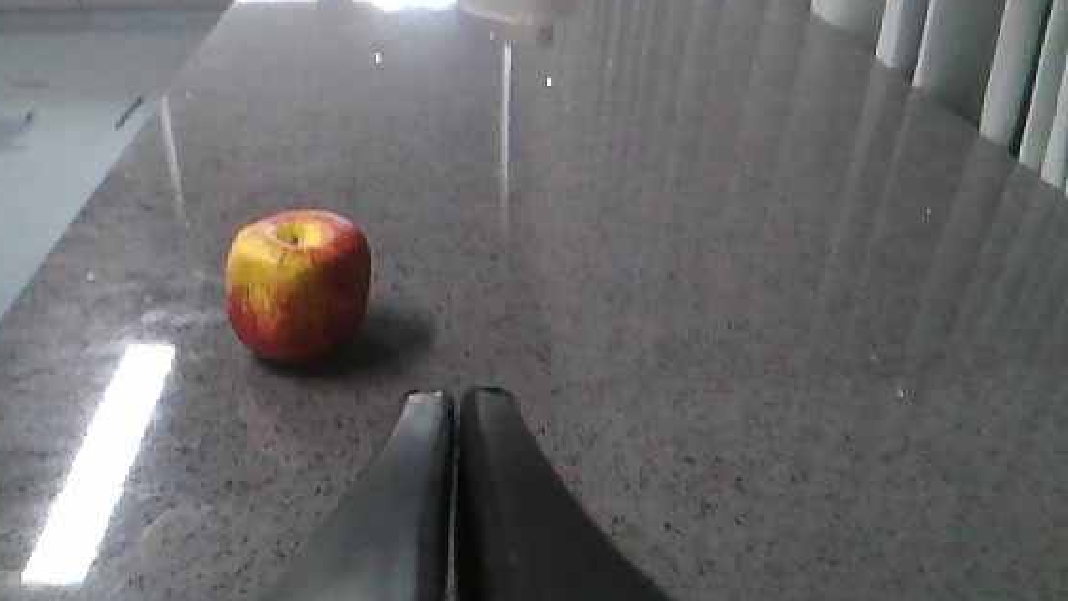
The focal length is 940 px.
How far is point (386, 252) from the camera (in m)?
0.58
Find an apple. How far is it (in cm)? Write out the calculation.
Pixel: (297, 263)
Opposite edges: (298, 210), (298, 360)
Size in pixels = 360 − 210 = 150 px
Real size ≈ 7.6 cm
Distance from the camera = focal length × real size ÷ size in pixels = 940 × 7.6 ÷ 150 = 47.6 cm
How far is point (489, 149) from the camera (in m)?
0.73
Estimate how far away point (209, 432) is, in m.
0.42
